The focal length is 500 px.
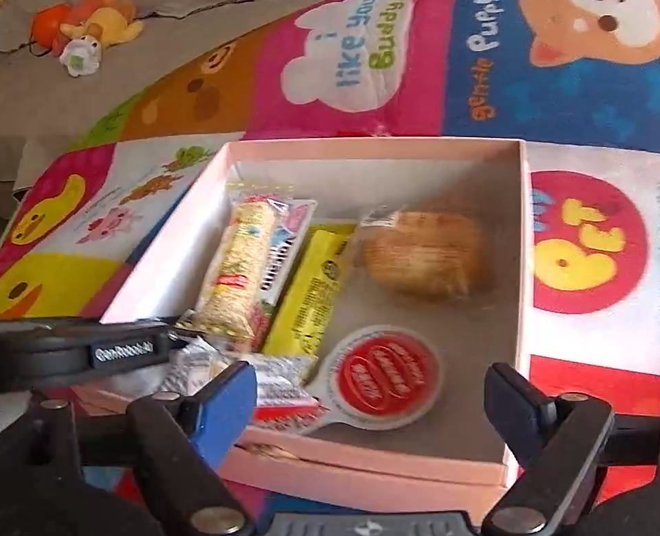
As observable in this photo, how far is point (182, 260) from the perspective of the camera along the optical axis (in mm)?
295

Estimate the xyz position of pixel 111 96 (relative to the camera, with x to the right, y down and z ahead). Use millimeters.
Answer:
(-450, -343, 930)

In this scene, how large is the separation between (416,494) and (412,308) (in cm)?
12.1

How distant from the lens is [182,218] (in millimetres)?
297

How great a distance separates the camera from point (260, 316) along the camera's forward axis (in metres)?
0.268

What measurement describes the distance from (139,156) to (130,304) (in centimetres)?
34.8

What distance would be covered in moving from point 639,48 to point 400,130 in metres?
0.216

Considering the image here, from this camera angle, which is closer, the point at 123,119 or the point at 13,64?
the point at 123,119

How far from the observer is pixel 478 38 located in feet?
1.261

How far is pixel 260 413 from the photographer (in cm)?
18.7

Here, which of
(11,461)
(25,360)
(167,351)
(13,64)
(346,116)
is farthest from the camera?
(13,64)

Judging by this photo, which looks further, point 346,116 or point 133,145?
point 133,145

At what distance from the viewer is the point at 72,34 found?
1.113 m

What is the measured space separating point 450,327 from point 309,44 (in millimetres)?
327

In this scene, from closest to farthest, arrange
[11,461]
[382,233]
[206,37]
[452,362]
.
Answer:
[11,461]
[452,362]
[382,233]
[206,37]

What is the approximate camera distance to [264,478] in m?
0.211

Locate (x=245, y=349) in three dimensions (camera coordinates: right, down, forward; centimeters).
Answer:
(-4.3, 4.2, 25.7)

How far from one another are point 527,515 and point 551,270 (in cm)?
25.9

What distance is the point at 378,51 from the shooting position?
426 millimetres

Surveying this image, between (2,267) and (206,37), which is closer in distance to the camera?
(2,267)

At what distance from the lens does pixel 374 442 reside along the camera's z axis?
0.227 meters

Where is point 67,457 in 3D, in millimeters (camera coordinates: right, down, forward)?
(-42, 30, 69)

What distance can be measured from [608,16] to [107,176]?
1.817 feet
